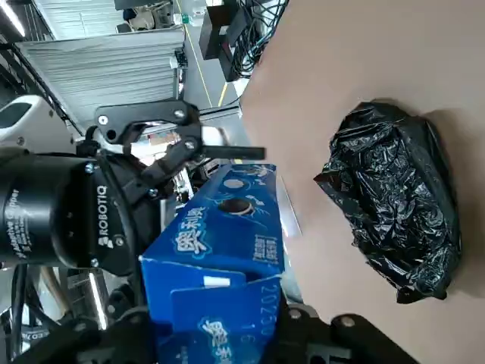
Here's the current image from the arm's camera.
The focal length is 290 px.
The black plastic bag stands 0.072 m high.
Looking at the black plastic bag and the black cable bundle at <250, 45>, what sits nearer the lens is the black plastic bag.
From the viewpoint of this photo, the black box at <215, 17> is 1.054 m away.
